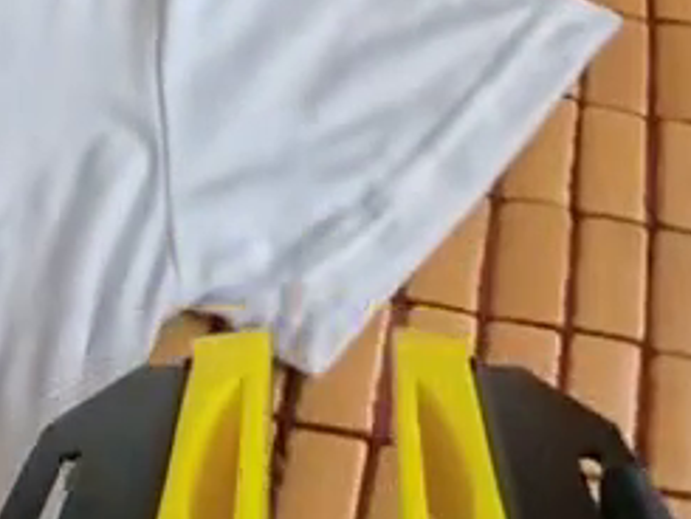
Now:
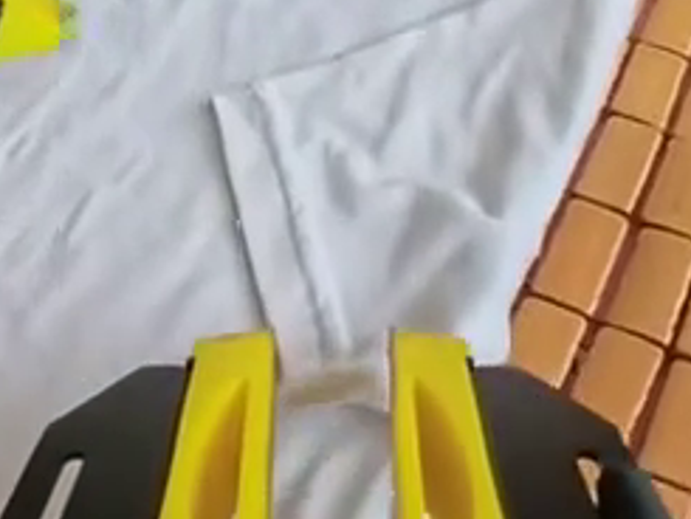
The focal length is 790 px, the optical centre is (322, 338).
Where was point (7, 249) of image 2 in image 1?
out of view
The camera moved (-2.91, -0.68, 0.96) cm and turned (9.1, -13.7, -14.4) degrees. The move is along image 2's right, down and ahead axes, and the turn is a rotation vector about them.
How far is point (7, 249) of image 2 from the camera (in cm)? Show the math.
Same point in image 1: out of view, so can't triangulate
Depth ≈ 23.4 cm
